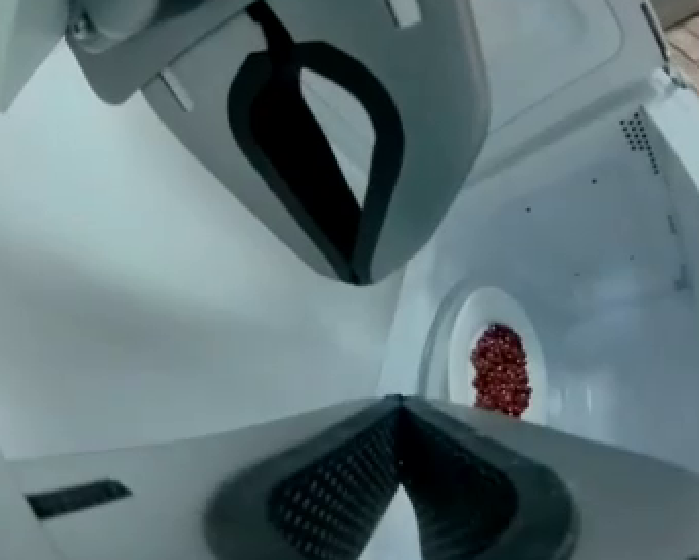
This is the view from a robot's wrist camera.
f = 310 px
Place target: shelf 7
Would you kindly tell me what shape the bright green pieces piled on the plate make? The pieces piled on the plate are red rather than bright green, and they form a roughly oval pile.
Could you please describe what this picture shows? A gripper with dark-edged openings in its grey fingers is near a white plate holding a pile of small red pieces, with smooth pale surfaces around it.
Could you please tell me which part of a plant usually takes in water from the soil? The roots usually take in water from the soil.
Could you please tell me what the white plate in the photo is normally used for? Holding or serving food.
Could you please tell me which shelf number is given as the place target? The place target is shelf number 7.
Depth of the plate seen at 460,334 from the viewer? 7.9 inches
